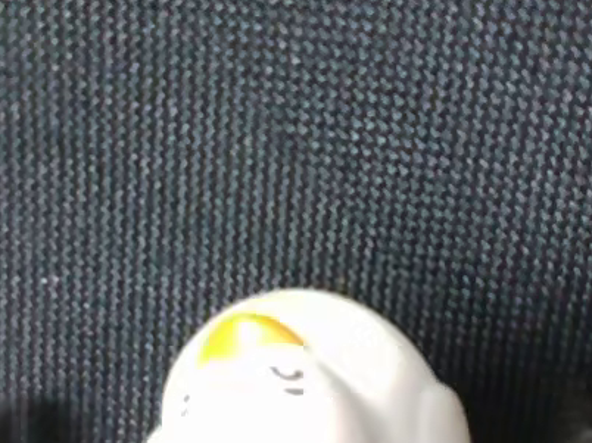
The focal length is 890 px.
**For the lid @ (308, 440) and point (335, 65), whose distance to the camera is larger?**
Point (335, 65) is deeper.

